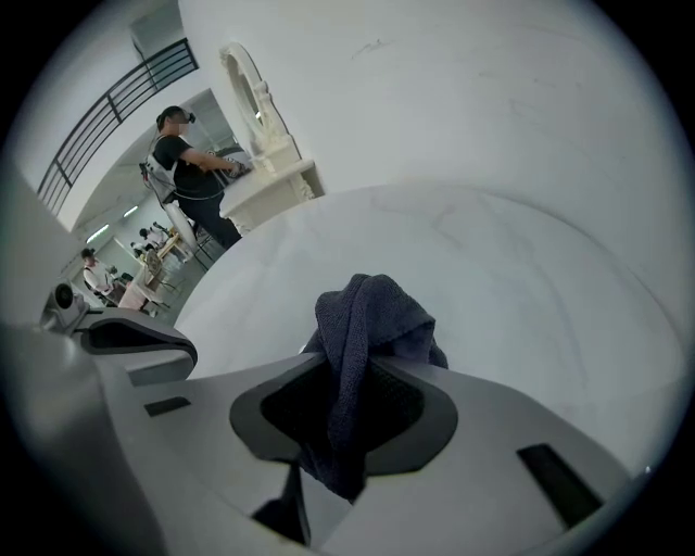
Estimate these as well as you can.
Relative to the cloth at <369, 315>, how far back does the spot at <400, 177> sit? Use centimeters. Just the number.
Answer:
24
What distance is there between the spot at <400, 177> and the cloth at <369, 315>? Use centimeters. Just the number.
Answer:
37
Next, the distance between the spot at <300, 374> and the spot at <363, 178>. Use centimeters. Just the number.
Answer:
52
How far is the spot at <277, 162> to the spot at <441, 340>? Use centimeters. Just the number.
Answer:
89
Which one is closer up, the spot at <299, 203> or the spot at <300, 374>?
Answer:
spot at <300, 374>
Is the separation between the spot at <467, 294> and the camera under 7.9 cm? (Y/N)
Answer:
N
